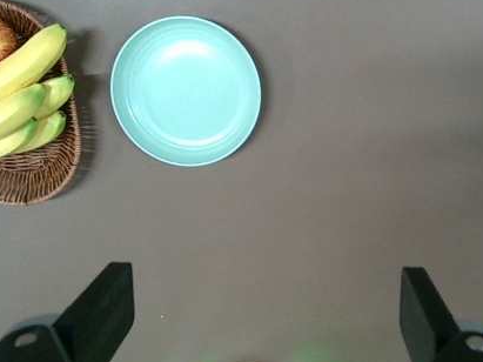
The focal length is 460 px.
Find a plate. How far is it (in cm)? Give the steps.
Position in the image: (183, 82)
Endpoints: (111, 91), (260, 91)
Span in pixels = 260 - 111 = 149 px
Real span ~ 19.7 cm
Distance = focal length * real span / span in pixels = 460 * 19.7 / 149 = 60.8 cm
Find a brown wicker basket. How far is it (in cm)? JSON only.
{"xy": [32, 176], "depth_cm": 64.4}
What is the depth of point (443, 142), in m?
0.625
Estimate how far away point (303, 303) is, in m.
0.689
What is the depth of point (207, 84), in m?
0.613
